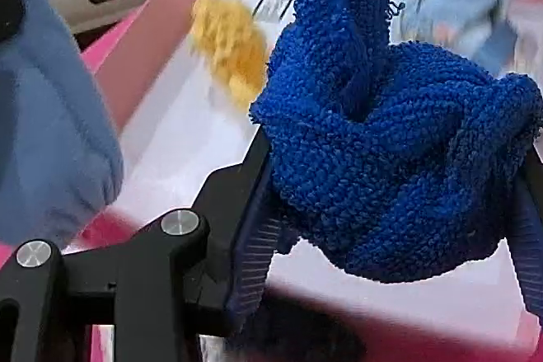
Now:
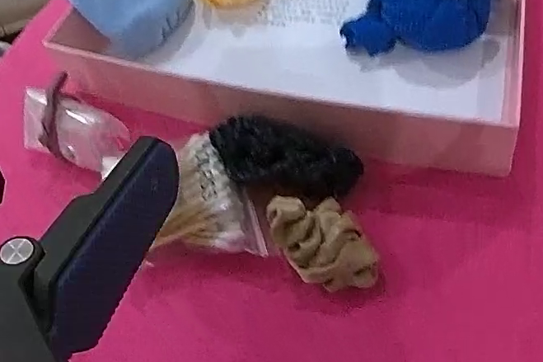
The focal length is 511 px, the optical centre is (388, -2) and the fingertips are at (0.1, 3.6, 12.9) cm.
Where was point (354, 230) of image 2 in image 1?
out of view
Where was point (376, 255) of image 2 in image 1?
out of view
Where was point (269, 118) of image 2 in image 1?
[269, 297]
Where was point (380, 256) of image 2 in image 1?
out of view
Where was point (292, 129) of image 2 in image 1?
[293, 309]
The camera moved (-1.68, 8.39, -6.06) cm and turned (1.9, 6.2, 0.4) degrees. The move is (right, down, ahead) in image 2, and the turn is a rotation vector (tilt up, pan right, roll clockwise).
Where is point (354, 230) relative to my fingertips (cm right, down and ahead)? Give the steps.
Match in image 1: out of view, so can't triangulate
Depth by eye ~ 21.6 cm
Right of the camera ~ -1.5 cm
Down from the camera ~ 10.6 cm
Offset = (right, down, depth) - fingertips = (-1.5, 10.6, 21.6) - (0.1, 3.6, 12.9) = (-1.6, 7.0, 8.7) cm
Between the fingers? no
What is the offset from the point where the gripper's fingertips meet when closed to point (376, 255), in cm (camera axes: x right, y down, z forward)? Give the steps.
Match in image 1: out of view, so can't triangulate
Depth by eye ~ 21.3 cm
Right of the camera ~ -0.5 cm
Down from the camera ~ 11.8 cm
Offset = (right, down, depth) - fingertips = (-0.5, 11.8, 21.3) - (0.1, 3.6, 12.9) = (-0.6, 8.2, 8.4) cm
Between the fingers? no
